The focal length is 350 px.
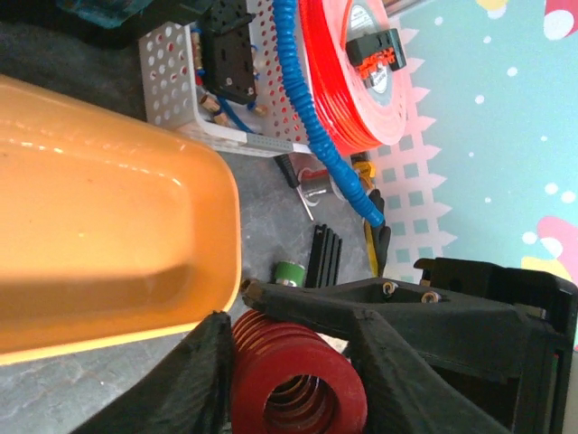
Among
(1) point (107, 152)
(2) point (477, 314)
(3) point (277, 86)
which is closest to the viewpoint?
(2) point (477, 314)

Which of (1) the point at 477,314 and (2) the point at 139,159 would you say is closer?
(1) the point at 477,314

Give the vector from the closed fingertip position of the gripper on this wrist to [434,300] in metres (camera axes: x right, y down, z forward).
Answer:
(0.052, -0.003, 0.038)

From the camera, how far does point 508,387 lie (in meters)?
0.112

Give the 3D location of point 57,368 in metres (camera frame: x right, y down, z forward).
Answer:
(-0.180, 0.112, 0.264)

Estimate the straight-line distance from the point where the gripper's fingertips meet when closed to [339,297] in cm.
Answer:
5.6

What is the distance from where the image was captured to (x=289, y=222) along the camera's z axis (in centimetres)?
53.0

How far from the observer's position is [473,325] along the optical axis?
10.6cm

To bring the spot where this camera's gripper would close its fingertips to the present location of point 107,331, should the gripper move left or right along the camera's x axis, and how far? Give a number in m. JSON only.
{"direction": "left", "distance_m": 0.140}

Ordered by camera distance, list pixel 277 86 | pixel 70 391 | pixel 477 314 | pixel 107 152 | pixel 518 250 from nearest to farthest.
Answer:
pixel 477 314, pixel 70 391, pixel 107 152, pixel 277 86, pixel 518 250

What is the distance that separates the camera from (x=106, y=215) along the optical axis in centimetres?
30.9

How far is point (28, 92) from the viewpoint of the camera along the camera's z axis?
222mm

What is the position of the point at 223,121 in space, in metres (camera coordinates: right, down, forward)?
(-0.087, -0.122, 0.433)

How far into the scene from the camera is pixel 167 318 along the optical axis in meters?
0.309

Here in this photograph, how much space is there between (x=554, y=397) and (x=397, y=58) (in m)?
0.638

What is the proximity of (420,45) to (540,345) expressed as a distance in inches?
29.25

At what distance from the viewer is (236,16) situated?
1.470 ft

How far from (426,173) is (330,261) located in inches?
13.03

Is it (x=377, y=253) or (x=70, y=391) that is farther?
(x=377, y=253)

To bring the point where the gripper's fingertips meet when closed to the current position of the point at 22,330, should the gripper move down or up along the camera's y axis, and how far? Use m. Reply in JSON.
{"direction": "down", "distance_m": 0.044}

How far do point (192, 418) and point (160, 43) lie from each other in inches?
13.72

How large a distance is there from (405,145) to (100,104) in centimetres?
61.3

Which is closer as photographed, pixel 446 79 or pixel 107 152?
pixel 107 152

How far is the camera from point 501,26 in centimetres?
63.3

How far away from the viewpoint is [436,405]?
0.051m

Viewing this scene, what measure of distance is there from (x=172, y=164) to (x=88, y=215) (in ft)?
0.313

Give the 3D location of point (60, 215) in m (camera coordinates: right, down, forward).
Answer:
(-0.188, -0.004, 0.280)
